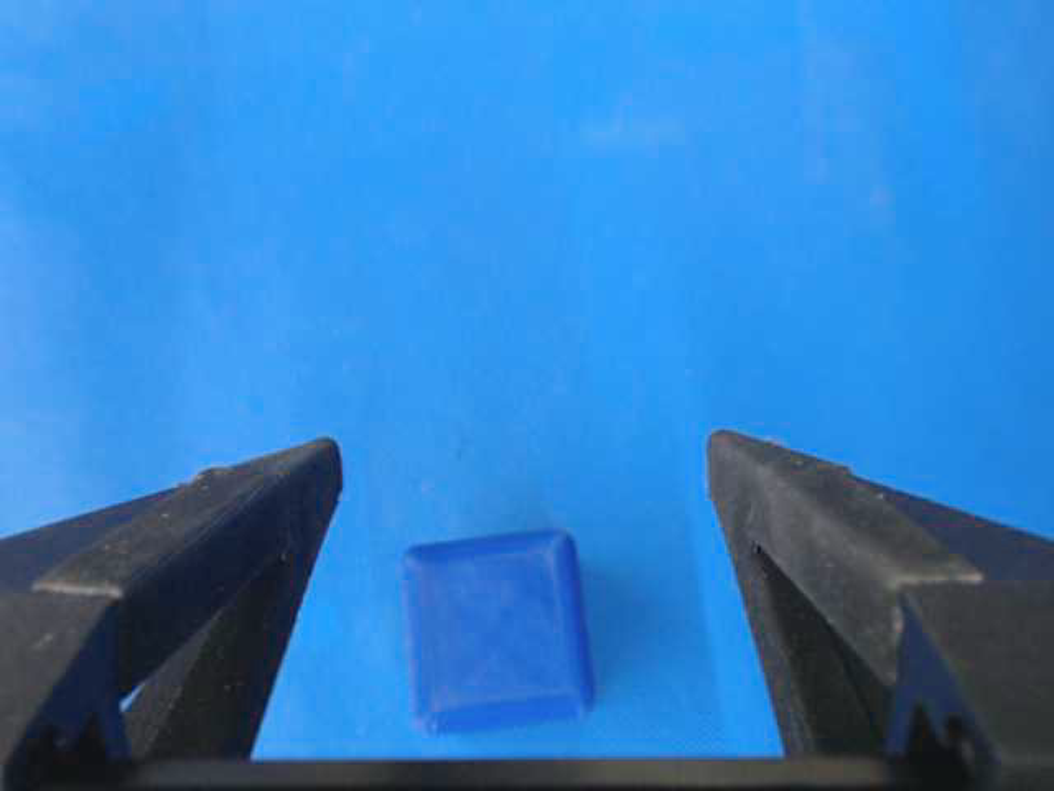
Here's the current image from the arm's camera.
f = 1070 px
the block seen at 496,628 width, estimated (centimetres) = 3.7
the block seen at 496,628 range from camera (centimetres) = 22.2
